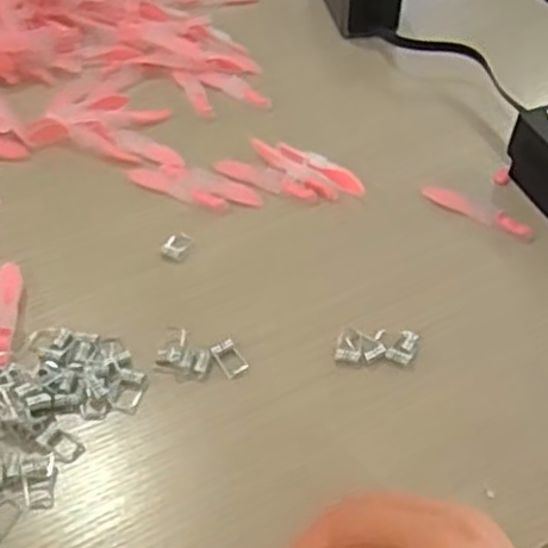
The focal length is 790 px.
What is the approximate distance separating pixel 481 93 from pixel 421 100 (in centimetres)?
4.7

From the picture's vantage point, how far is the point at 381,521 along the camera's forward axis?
0.261m

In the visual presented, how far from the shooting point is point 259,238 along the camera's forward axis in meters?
0.508

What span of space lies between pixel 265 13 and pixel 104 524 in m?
0.491

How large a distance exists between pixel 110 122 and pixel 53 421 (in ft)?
0.816

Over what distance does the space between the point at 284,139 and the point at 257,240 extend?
10.4 cm

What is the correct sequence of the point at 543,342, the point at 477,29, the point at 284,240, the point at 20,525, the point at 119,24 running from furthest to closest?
the point at 477,29
the point at 119,24
the point at 284,240
the point at 543,342
the point at 20,525

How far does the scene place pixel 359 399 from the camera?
0.432 m

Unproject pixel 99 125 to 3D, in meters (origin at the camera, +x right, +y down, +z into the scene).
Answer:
(-0.127, -0.108, 0.575)

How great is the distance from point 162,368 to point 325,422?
0.097m

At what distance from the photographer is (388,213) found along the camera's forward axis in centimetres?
53.1

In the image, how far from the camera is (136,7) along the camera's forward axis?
26.97 inches

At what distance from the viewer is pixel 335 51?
668 millimetres

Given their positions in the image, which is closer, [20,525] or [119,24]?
[20,525]

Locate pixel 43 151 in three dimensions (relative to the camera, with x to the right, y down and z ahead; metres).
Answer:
(-0.166, -0.088, 0.571)

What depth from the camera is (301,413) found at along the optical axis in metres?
0.427

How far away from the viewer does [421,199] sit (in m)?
0.543

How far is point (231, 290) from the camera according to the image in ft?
1.569

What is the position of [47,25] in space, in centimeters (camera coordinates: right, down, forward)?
(-18.9, -20.7, 65.9)

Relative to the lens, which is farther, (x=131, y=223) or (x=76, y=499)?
(x=131, y=223)

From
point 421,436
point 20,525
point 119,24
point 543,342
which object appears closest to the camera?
point 20,525

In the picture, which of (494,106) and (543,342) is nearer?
(543,342)
